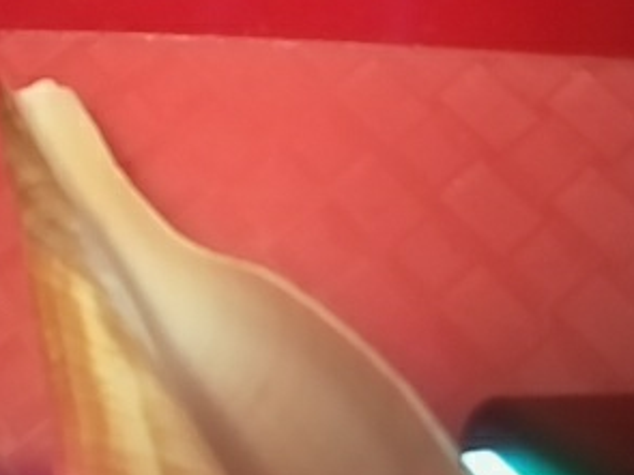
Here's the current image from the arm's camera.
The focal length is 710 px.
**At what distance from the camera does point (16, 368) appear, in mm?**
Roughly 73 mm

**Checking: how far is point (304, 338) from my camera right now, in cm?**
Roughly 6.9 cm

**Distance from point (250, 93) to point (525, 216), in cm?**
Roughly 3.4 cm

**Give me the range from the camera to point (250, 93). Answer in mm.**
Roughly 84 mm

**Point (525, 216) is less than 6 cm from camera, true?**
No

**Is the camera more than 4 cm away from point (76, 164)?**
Yes

